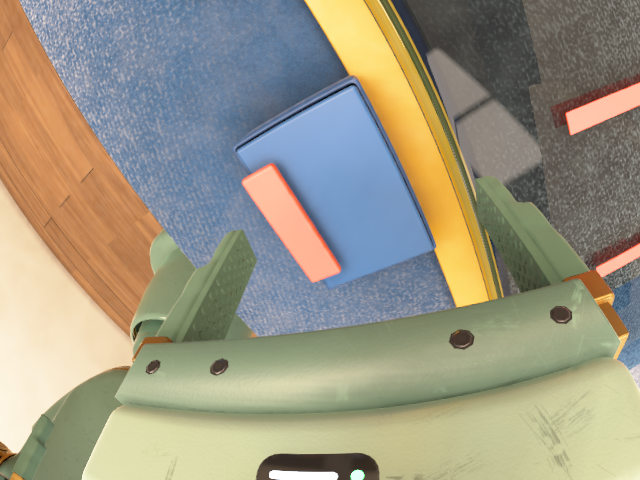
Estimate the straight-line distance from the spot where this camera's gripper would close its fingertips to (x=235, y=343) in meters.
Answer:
0.094

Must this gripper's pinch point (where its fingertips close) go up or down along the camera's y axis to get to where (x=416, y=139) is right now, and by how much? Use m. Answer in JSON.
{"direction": "up", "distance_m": 0.078}

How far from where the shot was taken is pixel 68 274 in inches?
57.39

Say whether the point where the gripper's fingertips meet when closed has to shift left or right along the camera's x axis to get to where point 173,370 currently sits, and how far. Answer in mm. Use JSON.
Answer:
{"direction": "left", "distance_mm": 53}

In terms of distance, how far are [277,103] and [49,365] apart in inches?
67.96

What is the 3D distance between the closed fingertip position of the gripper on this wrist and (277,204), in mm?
114

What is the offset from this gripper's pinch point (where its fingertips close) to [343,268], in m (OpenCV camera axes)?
(0.003, 0.034, 0.142)

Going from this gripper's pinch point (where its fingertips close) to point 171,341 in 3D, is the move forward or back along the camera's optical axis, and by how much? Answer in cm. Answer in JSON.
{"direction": "back", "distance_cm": 5.4}

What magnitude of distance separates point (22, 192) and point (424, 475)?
196.0cm

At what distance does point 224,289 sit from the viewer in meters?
0.131

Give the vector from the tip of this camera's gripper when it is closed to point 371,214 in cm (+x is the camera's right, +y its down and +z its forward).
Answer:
(2.3, -1.2, 11.0)

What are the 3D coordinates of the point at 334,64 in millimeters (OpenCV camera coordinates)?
(12, -146, 249)

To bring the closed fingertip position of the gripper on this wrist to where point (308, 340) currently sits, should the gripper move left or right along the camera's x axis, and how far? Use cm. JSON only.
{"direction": "left", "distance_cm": 2.0}

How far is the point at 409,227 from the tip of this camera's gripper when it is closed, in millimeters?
125

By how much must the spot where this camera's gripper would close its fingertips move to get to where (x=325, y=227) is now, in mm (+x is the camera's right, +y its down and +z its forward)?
(-13, -2, 121)

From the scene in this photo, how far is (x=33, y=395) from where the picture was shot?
1006 mm

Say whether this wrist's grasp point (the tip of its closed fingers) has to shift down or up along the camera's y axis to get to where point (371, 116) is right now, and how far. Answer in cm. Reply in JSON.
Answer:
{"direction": "up", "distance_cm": 7.9}

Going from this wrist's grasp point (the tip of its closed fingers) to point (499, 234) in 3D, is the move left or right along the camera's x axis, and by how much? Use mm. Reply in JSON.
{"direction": "right", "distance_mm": 50}

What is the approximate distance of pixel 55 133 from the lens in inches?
40.58

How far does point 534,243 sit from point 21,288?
6.239ft
